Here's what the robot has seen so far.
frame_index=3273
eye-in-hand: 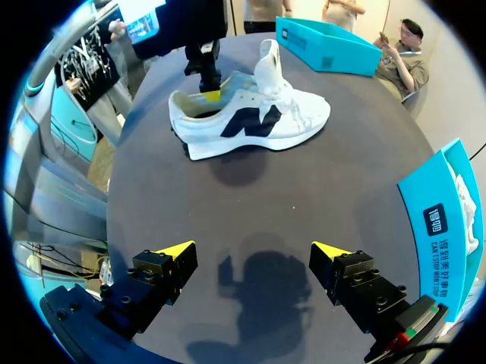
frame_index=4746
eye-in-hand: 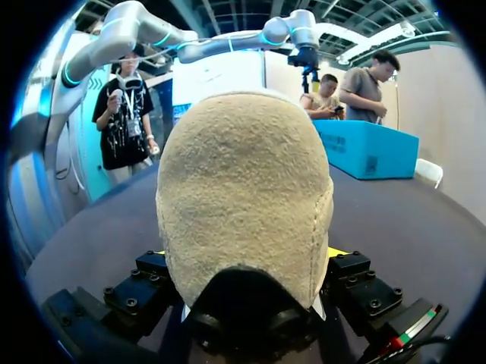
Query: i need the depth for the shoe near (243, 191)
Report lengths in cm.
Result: The camera is 5.1 centimetres from the shoe near (243, 191).
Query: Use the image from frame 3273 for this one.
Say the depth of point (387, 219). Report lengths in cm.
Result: 21.7 centimetres, roughly.
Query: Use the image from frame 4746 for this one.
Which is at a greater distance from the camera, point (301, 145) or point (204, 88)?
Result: I'd go with point (204, 88).
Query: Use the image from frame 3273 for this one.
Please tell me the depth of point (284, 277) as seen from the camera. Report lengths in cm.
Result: I'd estimate 20.3 centimetres.
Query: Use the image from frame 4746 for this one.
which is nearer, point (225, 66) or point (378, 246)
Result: Point (378, 246) is in front.
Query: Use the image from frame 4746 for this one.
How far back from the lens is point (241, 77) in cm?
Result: The camera is 151.3 centimetres from point (241, 77).
